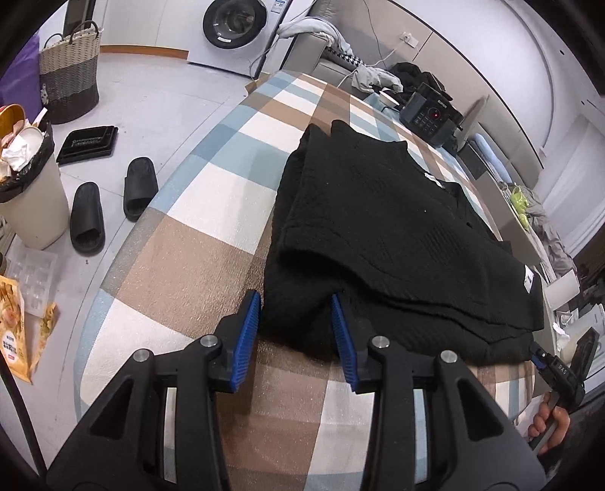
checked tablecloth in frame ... true
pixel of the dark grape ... not in frame
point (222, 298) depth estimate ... 14.0 centimetres
